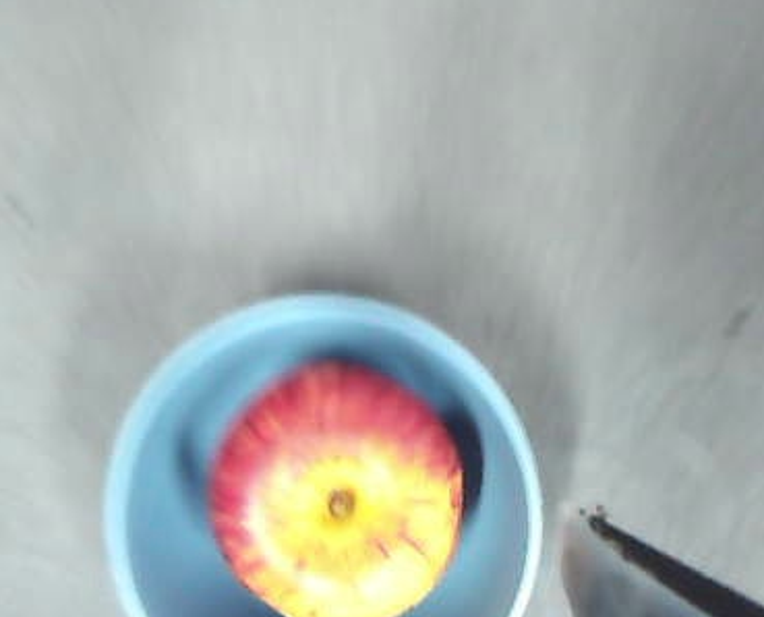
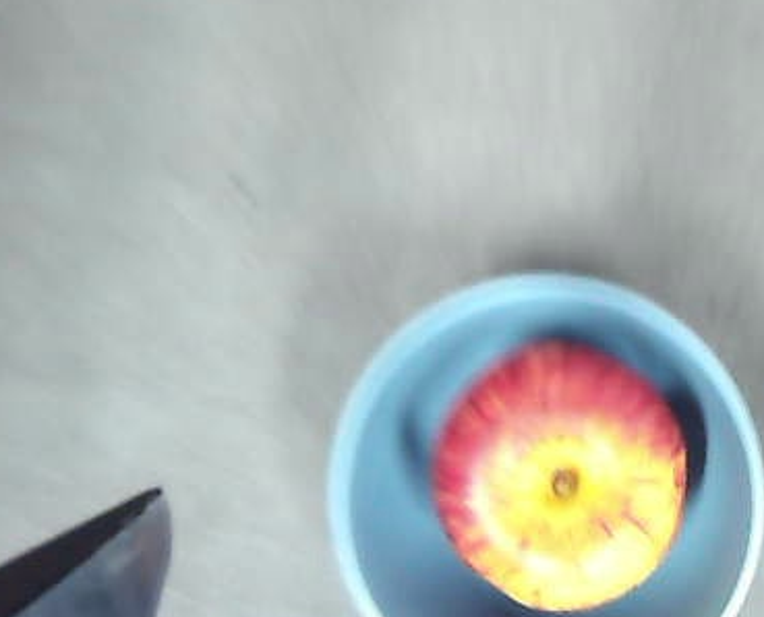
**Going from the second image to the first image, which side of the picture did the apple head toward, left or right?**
Left.

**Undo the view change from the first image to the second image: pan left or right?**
Right.

